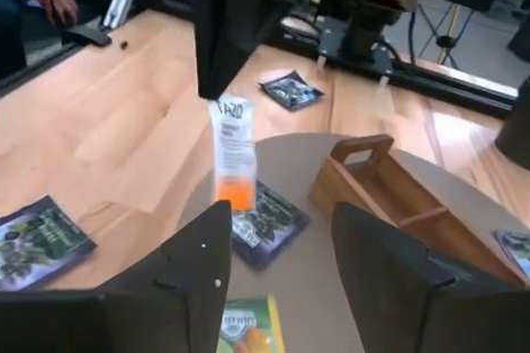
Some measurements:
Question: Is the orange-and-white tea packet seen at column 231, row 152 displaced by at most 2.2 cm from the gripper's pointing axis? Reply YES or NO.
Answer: NO

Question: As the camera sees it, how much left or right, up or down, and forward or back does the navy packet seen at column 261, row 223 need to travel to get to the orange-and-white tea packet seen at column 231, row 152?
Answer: Left by 2 cm, then up by 6 cm, then back by 7 cm

